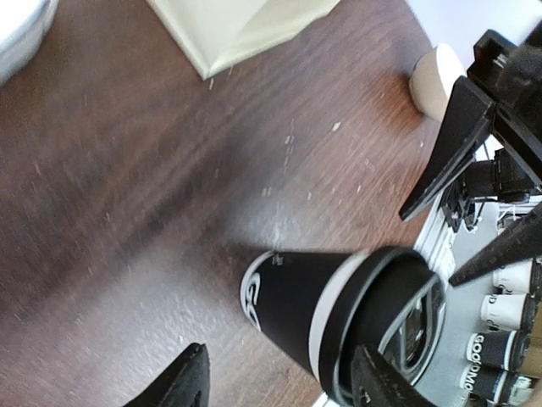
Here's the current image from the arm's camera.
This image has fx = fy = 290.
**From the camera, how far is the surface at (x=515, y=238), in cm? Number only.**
9.9

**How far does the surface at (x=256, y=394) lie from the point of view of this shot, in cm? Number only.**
20.3

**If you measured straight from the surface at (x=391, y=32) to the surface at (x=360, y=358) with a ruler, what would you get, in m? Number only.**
0.423

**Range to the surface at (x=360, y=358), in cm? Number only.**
8.8

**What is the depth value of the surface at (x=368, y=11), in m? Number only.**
0.310

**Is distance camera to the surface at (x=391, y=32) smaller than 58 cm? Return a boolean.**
True

